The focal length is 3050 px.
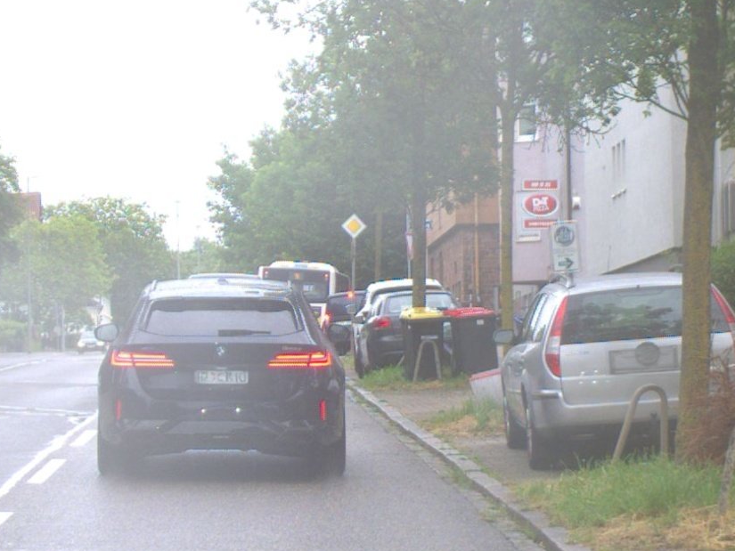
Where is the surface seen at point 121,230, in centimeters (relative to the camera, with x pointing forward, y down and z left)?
(2215, -33, 179)

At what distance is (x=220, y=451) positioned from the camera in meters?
22.1

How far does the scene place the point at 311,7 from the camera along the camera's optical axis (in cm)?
4670

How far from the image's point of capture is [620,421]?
904 inches

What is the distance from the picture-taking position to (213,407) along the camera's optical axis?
22036mm

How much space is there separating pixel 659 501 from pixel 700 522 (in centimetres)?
64

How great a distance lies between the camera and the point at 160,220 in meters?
22.1

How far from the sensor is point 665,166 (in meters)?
57.3

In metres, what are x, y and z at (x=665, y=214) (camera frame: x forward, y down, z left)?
(57.03, -1.11, -5.55)

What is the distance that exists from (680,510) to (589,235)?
55.6 meters

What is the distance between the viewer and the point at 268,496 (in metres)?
21.9

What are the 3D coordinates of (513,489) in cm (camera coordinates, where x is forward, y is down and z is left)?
(2157, 150, -103)

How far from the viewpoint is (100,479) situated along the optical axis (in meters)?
22.1

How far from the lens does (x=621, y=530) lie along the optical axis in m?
17.1
